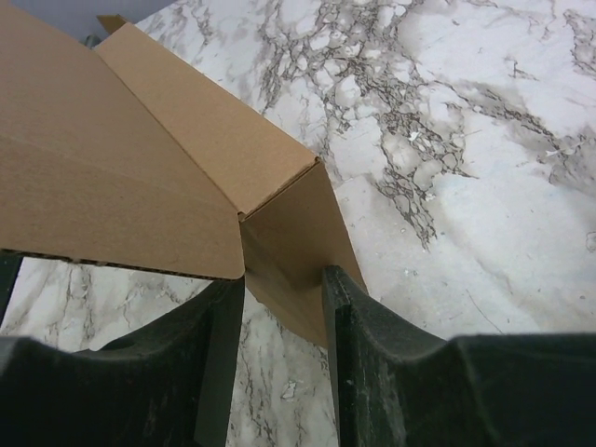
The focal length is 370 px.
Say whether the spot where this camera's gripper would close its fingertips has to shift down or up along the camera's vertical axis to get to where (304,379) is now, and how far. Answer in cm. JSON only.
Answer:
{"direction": "down", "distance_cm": 7.0}

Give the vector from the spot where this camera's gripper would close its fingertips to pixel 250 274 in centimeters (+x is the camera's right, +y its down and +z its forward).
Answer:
(-1.5, 0.4, 1.7)

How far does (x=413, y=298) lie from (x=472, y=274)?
0.035 metres

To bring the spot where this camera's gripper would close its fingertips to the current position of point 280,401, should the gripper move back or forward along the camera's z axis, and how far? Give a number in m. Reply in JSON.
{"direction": "forward", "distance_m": 0.058}

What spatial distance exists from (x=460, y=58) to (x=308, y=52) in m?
0.150

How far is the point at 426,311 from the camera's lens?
0.665 feet

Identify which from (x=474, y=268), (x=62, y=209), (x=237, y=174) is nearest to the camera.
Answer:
(x=62, y=209)

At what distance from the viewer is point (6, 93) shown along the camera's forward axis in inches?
3.74

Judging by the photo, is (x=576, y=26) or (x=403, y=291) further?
(x=576, y=26)

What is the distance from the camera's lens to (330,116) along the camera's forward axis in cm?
31.0

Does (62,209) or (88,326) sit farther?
(88,326)

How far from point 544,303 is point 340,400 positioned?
0.143m

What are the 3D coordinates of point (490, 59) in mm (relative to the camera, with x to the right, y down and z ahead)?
(146, -127, 277)

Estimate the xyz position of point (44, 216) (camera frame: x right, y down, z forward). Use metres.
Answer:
(-0.047, -0.002, 0.067)

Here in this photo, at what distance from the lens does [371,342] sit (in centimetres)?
7.1

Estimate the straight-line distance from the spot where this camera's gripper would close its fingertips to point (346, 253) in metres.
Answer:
0.027

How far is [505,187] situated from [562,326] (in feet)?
0.279

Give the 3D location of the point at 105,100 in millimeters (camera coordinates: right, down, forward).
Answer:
(-73, -47, 137)

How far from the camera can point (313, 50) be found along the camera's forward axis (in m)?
0.368

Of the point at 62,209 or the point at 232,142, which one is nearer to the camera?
the point at 62,209

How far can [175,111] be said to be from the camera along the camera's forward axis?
14.9cm

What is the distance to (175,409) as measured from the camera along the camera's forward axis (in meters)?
0.064

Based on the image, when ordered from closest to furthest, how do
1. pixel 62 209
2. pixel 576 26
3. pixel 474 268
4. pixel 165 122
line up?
pixel 62 209, pixel 165 122, pixel 474 268, pixel 576 26

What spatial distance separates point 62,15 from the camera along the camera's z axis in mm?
612

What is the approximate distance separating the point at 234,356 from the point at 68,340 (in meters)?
0.246

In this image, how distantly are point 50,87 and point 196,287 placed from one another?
17.9 centimetres

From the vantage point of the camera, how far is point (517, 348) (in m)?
0.033
